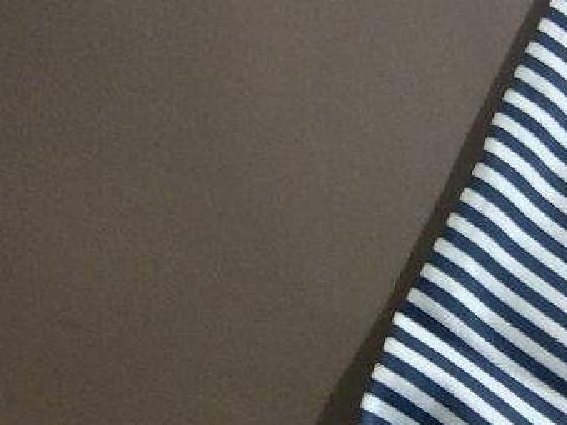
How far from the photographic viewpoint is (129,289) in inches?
6.97

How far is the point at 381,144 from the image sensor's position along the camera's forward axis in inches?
7.00

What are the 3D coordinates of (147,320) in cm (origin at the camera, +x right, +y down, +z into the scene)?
(-3.0, 2.4, 17.6)

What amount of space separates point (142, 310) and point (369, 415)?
0.181 ft

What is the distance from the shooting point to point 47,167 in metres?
0.180

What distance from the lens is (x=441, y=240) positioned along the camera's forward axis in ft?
0.568

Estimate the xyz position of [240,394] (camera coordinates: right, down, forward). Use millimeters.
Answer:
(-9, 40, 174)

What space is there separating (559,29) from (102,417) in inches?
5.35

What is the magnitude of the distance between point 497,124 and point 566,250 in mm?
33

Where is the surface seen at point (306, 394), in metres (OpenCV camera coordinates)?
(0.005, 0.040, 0.173)

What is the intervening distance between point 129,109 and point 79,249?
34mm

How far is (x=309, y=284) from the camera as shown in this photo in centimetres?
17.5

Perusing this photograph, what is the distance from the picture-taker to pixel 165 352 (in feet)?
0.575

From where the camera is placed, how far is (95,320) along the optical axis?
17.7 centimetres

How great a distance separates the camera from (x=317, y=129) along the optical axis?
17.9 centimetres

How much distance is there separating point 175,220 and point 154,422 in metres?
0.044

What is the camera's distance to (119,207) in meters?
0.179
